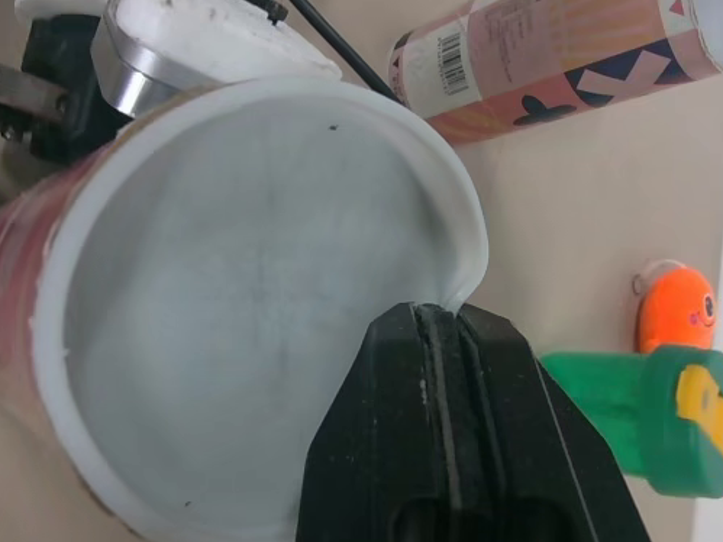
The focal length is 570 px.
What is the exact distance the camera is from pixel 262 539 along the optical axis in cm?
8.1

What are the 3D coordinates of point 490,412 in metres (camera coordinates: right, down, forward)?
(0.015, 0.016, 0.063)

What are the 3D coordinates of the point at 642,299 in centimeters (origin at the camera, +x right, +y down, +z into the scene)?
(22.7, 2.3, 44.2)

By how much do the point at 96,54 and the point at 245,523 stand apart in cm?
8.6

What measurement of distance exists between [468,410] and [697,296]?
1.417ft

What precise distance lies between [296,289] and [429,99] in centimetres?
19.2

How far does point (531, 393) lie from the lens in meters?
0.066

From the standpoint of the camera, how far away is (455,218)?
0.101 m

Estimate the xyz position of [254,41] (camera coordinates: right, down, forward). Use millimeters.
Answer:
(-18, -39, 97)

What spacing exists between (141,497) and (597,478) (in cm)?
5.4

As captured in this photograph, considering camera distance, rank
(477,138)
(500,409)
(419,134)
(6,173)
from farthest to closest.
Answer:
(477,138)
(6,173)
(419,134)
(500,409)

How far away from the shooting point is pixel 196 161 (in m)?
0.089

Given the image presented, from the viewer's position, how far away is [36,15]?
0.141 metres

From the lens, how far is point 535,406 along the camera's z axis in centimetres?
6.4

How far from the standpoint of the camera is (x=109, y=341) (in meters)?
0.088

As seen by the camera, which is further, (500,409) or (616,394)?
(616,394)

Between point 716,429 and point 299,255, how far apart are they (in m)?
0.253

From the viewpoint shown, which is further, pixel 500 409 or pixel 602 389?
pixel 602 389

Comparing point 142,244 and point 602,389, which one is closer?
point 142,244

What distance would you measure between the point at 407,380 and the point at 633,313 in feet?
1.380

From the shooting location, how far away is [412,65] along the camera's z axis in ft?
0.895

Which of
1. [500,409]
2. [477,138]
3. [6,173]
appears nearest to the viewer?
[500,409]

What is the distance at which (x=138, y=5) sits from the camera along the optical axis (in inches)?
3.63
